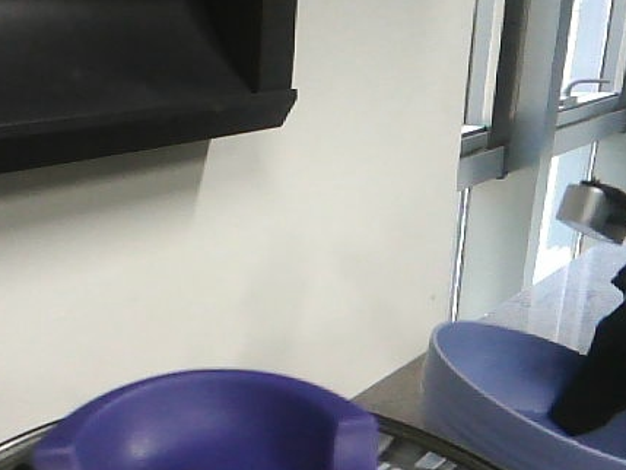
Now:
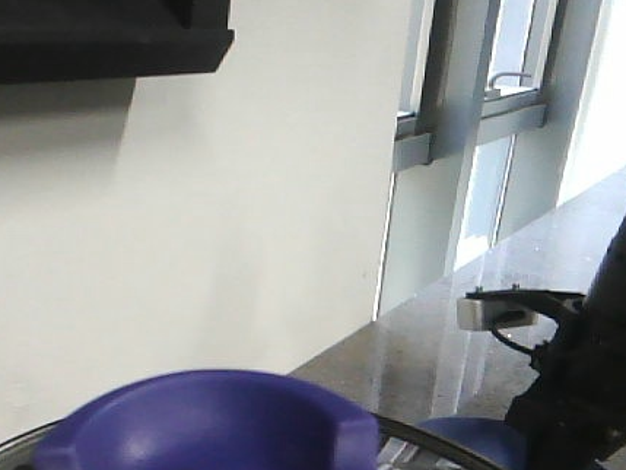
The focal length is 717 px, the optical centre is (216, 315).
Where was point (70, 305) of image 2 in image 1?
[156, 337]
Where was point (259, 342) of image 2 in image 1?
[330, 364]
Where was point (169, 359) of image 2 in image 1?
hidden
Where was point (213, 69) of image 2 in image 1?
[279, 124]
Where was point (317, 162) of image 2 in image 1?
[382, 193]
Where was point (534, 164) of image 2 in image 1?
[618, 169]
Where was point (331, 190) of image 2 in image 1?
[397, 217]
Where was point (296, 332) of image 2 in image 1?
[367, 353]
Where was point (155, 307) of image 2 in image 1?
[231, 335]
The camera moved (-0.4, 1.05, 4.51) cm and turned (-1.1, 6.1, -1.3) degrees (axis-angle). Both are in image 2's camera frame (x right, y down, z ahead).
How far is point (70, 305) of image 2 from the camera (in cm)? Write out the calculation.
Same point in image 1: (156, 337)
Lens distortion: small
With the camera's turn undone = (156, 337) rotated by (1.1, -6.1, 1.3) degrees = (78, 321)
Disparity in y = 321 - 305 = 16 px
Pixels from centre = 321 - 315 = 6 px
Depth = (focal length * move down - pixels from centre * move ahead) / disparity = (717 * 1.05 - 6 * 4.51) / 16 = (752.85 - 27.06) / 16 = 725.79 / 16 = 45.4 cm
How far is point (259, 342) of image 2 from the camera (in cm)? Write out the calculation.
Same point in image 1: (330, 364)
Lens distortion: small
With the camera's turn undone = (330, 364) rotated by (1.1, -6.1, 1.3) degrees = (252, 351)
Disparity in y = 351 - 342 = 9 px, too small to triangulate
Estimated depth: about 65.0 cm
